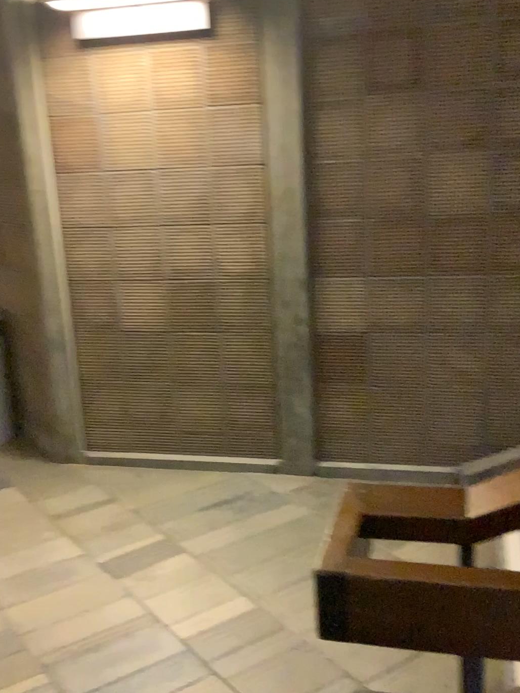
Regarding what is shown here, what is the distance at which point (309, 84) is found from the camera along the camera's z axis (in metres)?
3.42

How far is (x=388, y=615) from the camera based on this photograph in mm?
1146

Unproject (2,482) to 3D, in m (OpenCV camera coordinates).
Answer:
(-1.27, 0.67, 3.97)

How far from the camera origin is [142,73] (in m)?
3.58

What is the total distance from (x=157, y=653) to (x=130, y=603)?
317mm

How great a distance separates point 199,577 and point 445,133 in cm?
202

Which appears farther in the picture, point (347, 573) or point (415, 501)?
point (415, 501)

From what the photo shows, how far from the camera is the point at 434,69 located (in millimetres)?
3273

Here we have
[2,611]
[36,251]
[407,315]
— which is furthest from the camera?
[36,251]

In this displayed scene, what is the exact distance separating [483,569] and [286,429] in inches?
107

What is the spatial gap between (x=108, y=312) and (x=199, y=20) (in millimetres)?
1399

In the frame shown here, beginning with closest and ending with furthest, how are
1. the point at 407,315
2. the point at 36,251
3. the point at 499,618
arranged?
1. the point at 499,618
2. the point at 407,315
3. the point at 36,251

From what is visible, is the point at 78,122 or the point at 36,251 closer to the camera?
the point at 78,122

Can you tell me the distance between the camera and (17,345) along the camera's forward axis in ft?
14.4

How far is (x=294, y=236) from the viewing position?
11.8 ft

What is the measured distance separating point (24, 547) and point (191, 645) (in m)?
1.04

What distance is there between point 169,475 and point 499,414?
158 centimetres

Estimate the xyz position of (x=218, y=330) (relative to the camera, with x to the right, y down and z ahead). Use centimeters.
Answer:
(-20, -7, 380)

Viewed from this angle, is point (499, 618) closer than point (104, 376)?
Yes

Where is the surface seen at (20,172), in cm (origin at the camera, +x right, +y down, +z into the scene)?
(-113, -83, 384)

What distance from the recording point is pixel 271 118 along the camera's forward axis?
3483 mm

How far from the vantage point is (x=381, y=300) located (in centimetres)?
356

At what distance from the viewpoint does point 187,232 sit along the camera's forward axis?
3.71 meters
